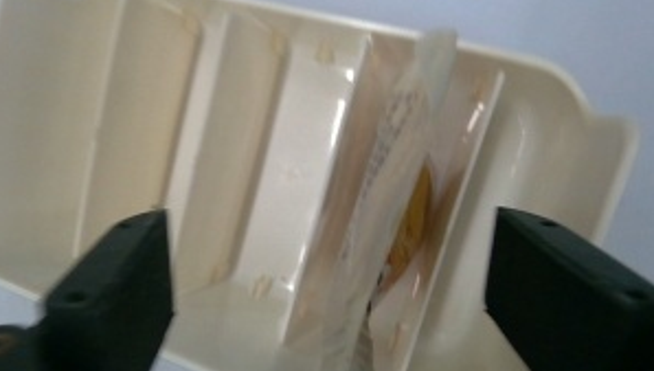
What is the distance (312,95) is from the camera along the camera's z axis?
0.815 feet

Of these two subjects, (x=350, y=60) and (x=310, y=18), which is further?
(x=350, y=60)

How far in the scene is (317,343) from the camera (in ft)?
0.692

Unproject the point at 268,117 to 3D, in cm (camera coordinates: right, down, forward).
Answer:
(-3.1, -3.5, 25.0)

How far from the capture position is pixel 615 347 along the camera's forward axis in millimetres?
70

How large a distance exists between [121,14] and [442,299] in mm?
200

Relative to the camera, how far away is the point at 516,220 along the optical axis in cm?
9.6

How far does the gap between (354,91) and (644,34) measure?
0.130 m

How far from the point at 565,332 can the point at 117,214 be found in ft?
0.703

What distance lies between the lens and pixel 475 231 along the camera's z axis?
0.238 meters

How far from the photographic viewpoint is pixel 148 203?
0.257 m

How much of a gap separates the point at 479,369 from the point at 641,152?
11.9 cm

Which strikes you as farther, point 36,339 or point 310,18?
point 310,18

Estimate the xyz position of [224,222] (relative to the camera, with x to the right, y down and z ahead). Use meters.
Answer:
(-0.053, 0.019, 0.242)

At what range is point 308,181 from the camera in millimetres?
251

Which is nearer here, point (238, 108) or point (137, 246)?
point (137, 246)

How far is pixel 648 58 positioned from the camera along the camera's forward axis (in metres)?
0.220

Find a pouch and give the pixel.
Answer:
(387,203)
